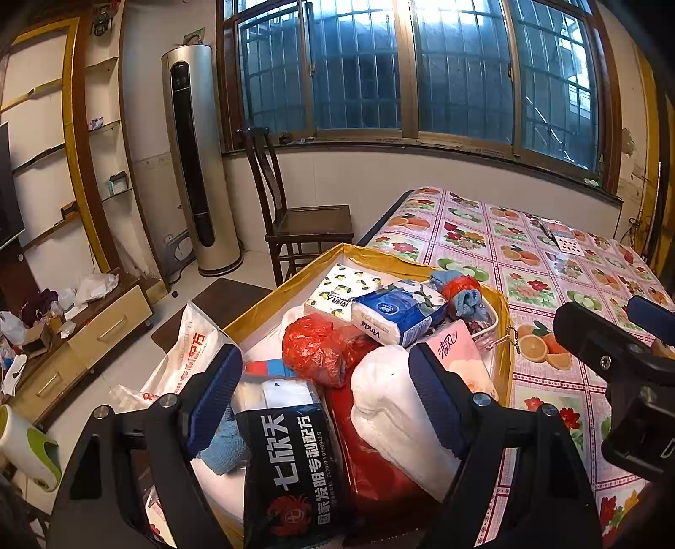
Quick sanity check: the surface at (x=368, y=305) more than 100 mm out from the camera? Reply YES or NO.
YES
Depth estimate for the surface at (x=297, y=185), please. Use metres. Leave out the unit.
1.645
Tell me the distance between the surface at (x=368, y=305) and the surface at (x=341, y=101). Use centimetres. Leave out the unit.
170.4
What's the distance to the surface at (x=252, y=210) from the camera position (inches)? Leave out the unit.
75.8
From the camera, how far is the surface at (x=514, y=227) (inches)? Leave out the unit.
19.9
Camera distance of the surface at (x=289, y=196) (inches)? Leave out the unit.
67.3
